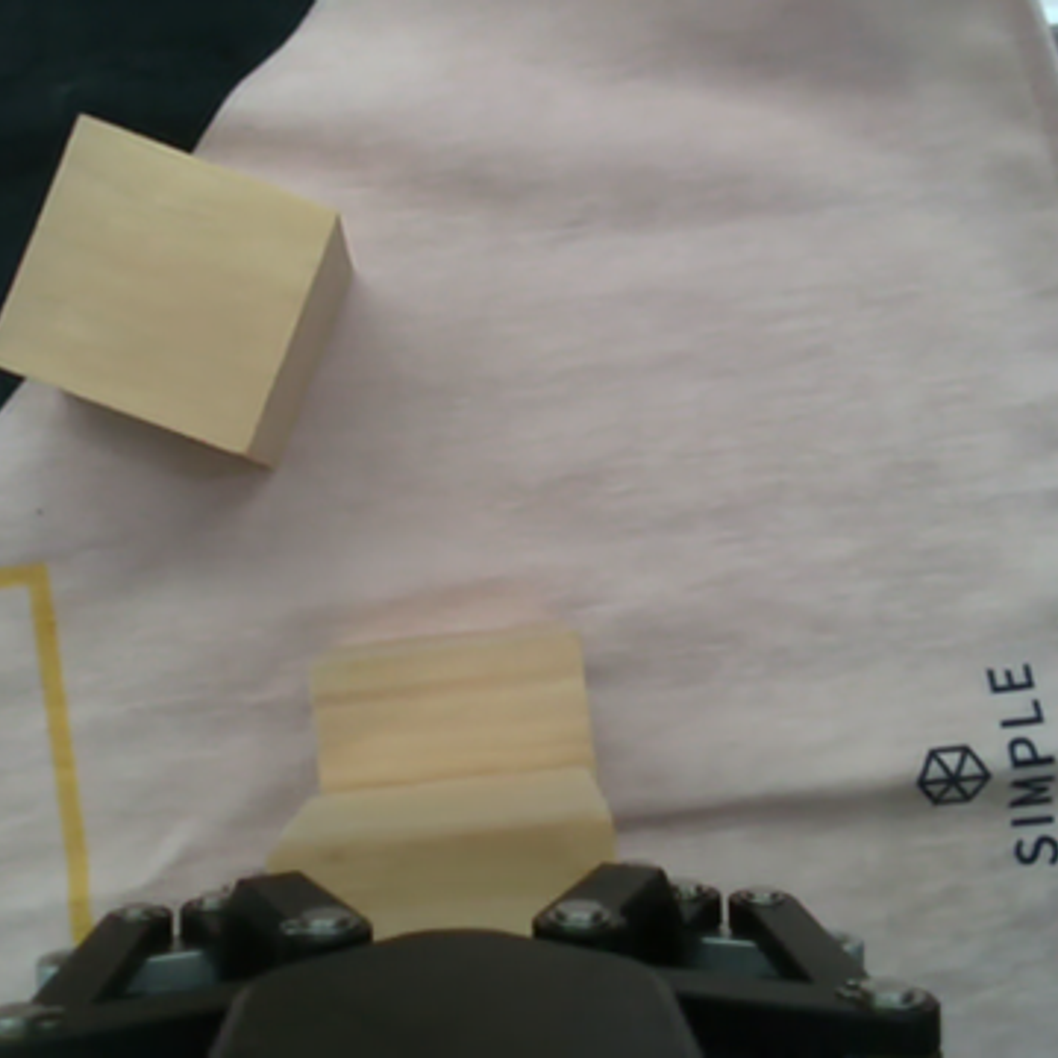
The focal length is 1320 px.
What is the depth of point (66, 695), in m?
0.343
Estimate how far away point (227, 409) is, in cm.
29.0
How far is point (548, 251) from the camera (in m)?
0.351
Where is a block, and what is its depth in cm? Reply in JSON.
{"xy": [183, 274], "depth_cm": 29.1}
